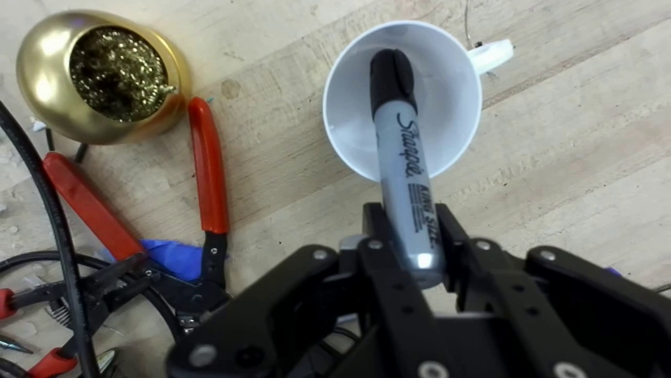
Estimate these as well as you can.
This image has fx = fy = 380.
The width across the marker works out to 2.0 cm.
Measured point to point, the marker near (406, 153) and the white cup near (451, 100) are 4.6 cm apart.
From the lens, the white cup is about 19.3 cm away.
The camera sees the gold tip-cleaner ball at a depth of 17.2 cm.
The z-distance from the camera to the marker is 16.9 cm.
